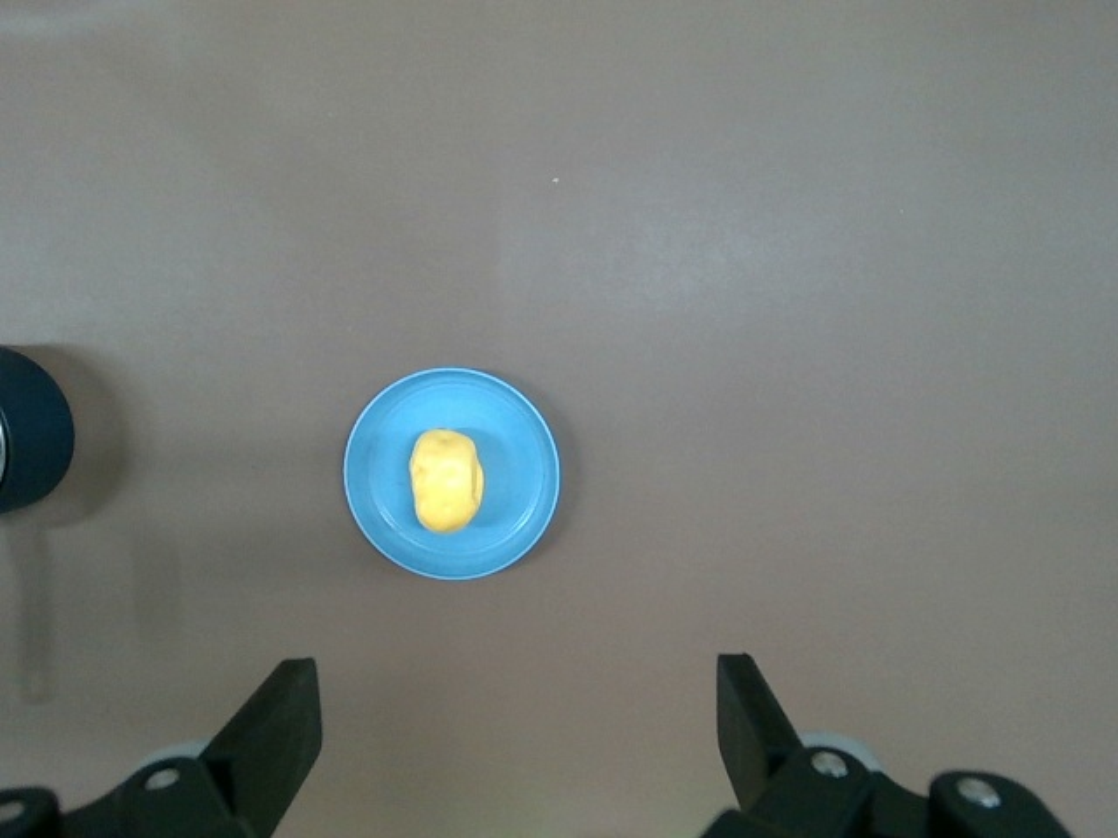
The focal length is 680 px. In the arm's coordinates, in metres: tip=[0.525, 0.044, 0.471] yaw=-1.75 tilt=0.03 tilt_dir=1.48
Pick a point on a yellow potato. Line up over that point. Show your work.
Yellow potato: pixel (448, 479)
Spot straight below the gripper: (560, 425)
Offset right in the picture ≈ -0.097 m
Offset up in the picture ≈ -0.039 m
Picture right, in the arm's axes = (cos(yaw), sin(yaw)) = (cos(-1.75), sin(-1.75)) = (-0.178, -0.984)
Picture up, in the arm's axes = (-sin(yaw), cos(yaw)) = (0.984, -0.178)
Move = offset right × picture right + offset up × picture up = -0.097 × (-0.178, -0.984) + (-0.039) × (0.984, -0.178) = (-0.021, 0.102) m
New position = tip + move = (0.525, 0.044) + (-0.021, 0.102) = (0.504, 0.146) m
Length of the move = √((-0.021)² + 0.102²) = 0.104 m
Already lined up (within 0.02 m)? 0.104 ≥ 0.02, so no
